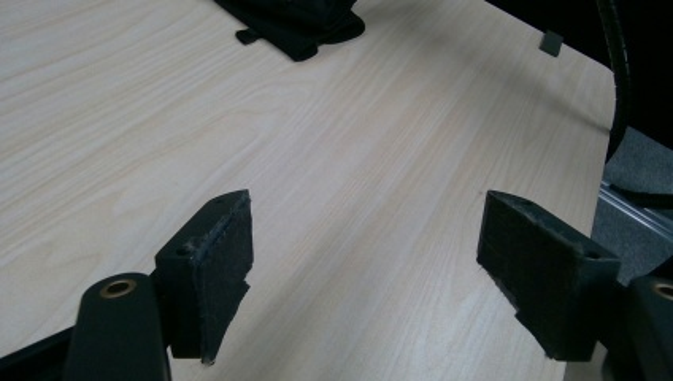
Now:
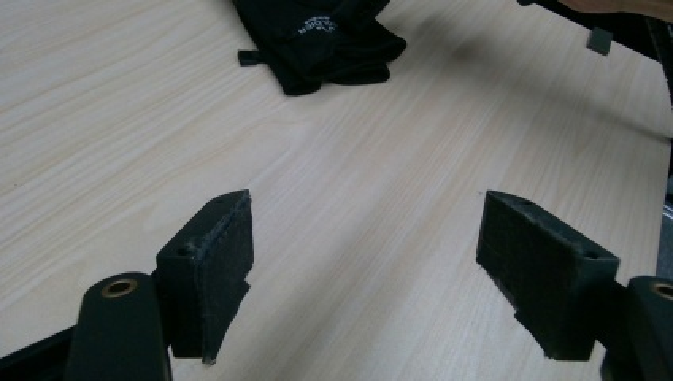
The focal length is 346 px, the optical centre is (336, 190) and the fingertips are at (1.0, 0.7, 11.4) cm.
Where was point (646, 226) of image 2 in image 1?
[582, 210]
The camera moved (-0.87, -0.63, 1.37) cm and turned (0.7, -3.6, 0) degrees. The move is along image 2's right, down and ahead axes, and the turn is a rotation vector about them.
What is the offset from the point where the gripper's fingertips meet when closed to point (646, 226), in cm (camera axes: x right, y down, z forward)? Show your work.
Same point in image 1: (582, 210)
Lens distortion: small
Without the rotation = (582, 210) rotated by (-0.7, 3.6, 0) degrees = (617, 215)
Disparity in x = 617 - 646 = -29 px
Pixels from centre = 617 - 336 = 281 px
Depth = (focal length * move right - pixels from centre * move ahead) / disparity = (346 * (-0.87) - 281 * 1.37) / (-29) = (-301.02 - 384.97) / (-29) = -685.99 / (-29) = 23.7 cm
Right of the camera: about 21.5 cm
Down from the camera: about 2.5 cm
Offset = (right, down, depth) - fingertips = (21.5, 2.5, 23.7) - (1.0, 0.7, 11.4) = (20.5, 1.8, 12.3) cm
If I closed now, would that point be between the fingertips? no
